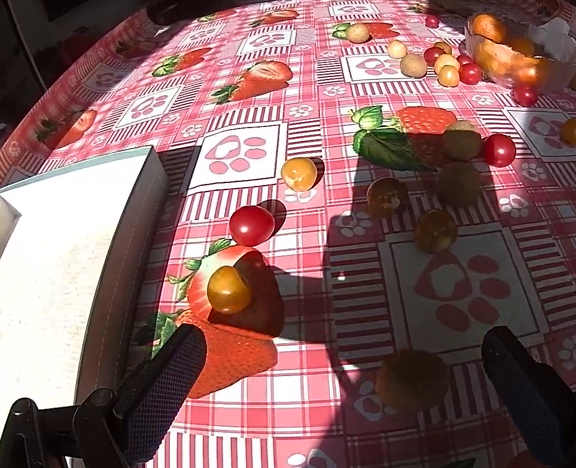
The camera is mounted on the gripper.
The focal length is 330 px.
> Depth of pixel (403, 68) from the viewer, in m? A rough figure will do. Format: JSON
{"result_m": 0.26}
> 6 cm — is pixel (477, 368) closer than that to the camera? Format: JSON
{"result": false}
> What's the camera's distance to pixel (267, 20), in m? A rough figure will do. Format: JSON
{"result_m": 0.44}
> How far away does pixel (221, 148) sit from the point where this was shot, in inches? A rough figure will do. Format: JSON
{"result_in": 9}
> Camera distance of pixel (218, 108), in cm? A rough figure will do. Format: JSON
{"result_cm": 28}
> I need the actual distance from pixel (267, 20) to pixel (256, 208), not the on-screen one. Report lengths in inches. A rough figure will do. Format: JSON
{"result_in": 16}
